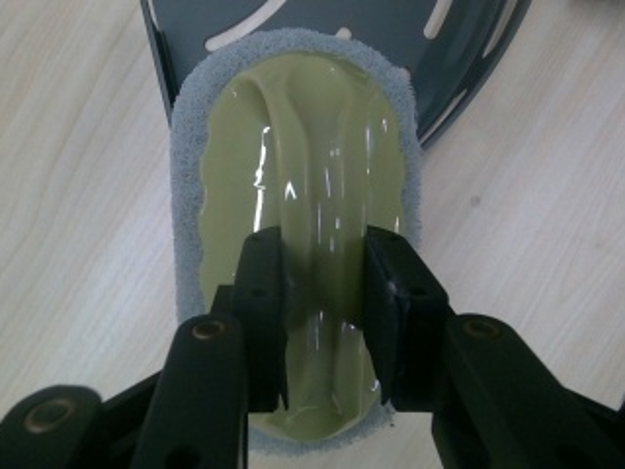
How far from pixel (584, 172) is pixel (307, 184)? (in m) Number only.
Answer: 0.234
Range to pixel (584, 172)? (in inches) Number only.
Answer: 10.5
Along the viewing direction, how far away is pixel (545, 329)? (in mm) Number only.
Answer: 271
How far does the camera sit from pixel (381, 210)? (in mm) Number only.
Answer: 121
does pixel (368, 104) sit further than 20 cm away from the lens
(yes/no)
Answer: no
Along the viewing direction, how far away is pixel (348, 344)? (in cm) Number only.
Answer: 10.7
